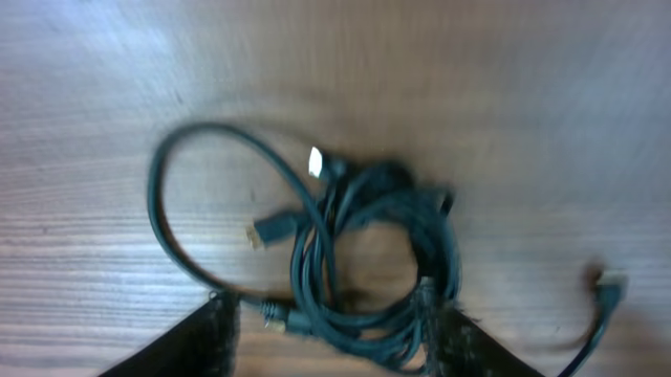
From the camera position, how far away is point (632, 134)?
0.194 metres

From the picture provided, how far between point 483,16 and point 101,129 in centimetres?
21.8

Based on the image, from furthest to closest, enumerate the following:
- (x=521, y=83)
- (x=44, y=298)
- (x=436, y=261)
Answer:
(x=44, y=298)
(x=436, y=261)
(x=521, y=83)

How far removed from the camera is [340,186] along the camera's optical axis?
198 millimetres

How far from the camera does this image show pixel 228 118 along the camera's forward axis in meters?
0.190

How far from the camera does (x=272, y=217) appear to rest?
211 millimetres

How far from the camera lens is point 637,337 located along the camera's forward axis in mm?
244

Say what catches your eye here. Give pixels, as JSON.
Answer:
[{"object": "cables", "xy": [366, 246]}]

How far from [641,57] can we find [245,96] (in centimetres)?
21.3

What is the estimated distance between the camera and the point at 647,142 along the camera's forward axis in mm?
195

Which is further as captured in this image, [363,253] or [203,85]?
[363,253]

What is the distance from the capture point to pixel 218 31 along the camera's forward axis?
0.175 meters

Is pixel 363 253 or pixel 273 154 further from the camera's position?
pixel 363 253

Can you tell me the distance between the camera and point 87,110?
18.9 cm

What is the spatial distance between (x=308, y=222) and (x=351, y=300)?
0.066 m

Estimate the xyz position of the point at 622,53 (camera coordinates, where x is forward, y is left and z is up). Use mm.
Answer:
(179, -152, 72)

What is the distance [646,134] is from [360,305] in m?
0.201

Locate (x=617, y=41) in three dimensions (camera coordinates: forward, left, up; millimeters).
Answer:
(177, -148, 78)
